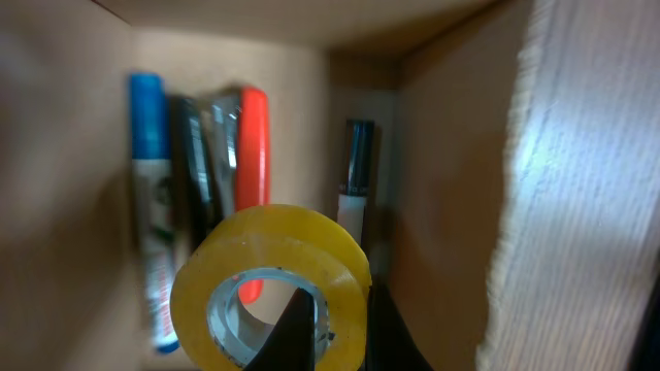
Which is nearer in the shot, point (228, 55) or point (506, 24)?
point (506, 24)

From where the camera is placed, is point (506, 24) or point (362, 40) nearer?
point (506, 24)

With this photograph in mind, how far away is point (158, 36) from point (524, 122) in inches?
7.82

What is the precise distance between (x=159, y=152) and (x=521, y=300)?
22.8cm

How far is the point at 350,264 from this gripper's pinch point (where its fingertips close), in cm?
1.8

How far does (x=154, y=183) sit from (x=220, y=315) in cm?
8.9

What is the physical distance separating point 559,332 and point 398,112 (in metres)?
0.187

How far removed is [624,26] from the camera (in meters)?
0.191

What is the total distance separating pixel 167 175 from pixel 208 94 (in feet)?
0.144

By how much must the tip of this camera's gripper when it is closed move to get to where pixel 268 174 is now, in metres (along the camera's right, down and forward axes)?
(-0.031, -0.039, 0.072)

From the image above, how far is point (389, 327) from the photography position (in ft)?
0.230

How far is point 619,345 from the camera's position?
0.231 meters

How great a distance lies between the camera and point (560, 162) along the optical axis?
7.87 inches

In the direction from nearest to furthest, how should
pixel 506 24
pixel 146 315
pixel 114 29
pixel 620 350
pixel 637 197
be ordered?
pixel 506 24, pixel 114 29, pixel 146 315, pixel 637 197, pixel 620 350

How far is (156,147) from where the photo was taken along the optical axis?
15.5 cm

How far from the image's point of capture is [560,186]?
20.3cm

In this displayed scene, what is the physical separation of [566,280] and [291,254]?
21.5 centimetres

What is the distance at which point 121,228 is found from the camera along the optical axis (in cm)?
16.2

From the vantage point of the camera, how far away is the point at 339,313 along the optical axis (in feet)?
0.275

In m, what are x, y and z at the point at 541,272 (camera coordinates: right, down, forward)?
(0.133, 0.055, 0.212)

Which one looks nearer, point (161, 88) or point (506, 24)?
point (506, 24)

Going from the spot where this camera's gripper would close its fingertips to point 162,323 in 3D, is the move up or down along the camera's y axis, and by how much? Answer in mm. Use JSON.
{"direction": "down", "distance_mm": 37}

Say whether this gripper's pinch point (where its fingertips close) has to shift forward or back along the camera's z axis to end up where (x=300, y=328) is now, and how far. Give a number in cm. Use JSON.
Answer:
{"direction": "back", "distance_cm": 2.6}

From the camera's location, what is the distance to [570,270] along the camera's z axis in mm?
215

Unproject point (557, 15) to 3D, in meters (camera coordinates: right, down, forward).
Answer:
(0.125, -0.095, 0.184)

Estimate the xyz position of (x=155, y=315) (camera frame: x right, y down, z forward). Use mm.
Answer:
(-90, 66, 169)

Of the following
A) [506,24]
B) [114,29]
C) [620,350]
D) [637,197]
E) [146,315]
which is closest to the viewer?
[506,24]
